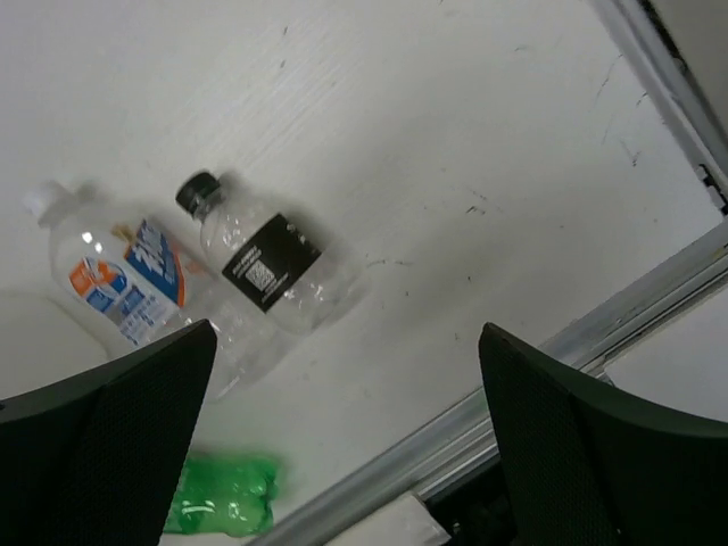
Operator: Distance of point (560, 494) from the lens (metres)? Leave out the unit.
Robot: 0.087
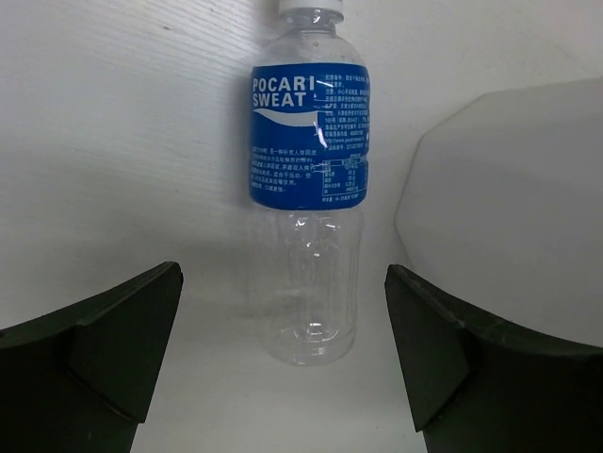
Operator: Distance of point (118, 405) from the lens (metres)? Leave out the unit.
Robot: 0.100
